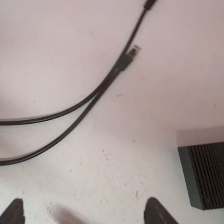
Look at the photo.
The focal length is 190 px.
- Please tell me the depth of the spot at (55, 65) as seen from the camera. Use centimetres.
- about 29.1cm
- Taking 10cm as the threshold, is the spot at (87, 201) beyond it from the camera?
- yes
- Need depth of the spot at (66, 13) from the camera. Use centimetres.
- about 31.4cm
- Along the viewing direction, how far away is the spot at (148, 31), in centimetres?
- about 31.6cm
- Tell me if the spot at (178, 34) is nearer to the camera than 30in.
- yes
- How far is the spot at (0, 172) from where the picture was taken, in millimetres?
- about 250mm
